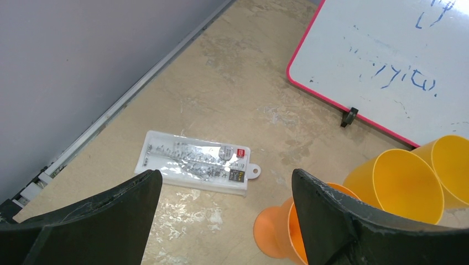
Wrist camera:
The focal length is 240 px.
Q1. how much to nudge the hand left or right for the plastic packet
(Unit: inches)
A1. left: 1.9 in

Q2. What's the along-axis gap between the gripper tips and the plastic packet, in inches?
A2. about 5.5 in

